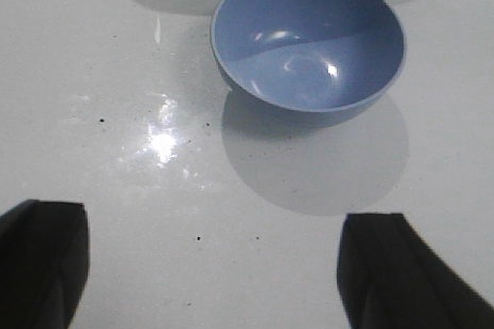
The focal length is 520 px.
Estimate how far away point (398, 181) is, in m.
0.365
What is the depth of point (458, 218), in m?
0.350
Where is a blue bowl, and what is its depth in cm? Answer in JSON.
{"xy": [305, 38], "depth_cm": 42.6}
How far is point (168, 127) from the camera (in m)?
0.388
